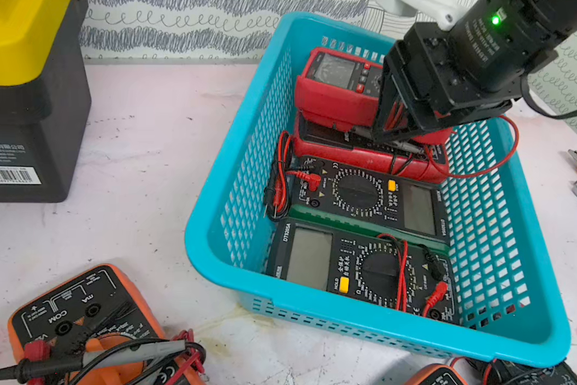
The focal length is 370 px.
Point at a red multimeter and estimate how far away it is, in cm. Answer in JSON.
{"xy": [338, 82], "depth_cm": 39.3}
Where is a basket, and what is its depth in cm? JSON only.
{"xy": [513, 326], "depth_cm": 27.8}
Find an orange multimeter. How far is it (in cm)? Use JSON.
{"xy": [94, 313], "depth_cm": 25.6}
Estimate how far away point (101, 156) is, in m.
0.38
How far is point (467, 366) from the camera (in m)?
0.33
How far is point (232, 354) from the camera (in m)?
0.29
